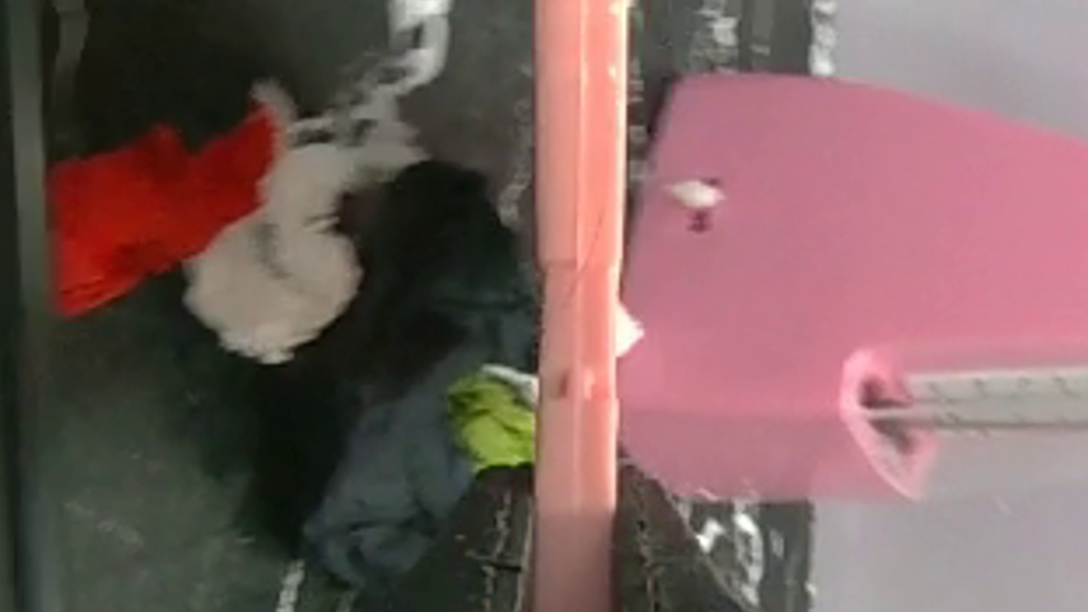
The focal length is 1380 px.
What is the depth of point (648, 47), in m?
0.371
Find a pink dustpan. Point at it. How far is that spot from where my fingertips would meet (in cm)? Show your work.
Where the fingertips would meet: pixel (572, 507), depth ≈ 14.9 cm
Pink dustpan: pixel (876, 278), depth ≈ 33.7 cm
Forward = object depth − fingertip depth = 33.7 − 14.9 = 18.8 cm
Right of the fingertips ≈ 7.2 cm
Down from the fingertips ≈ -3.3 cm
Straight-line distance = √(forward² + right² + down²) = √(18.8² + 7.2² + (-3.3)²) = 20.4 cm
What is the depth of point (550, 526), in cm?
12.6
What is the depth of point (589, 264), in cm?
14.4
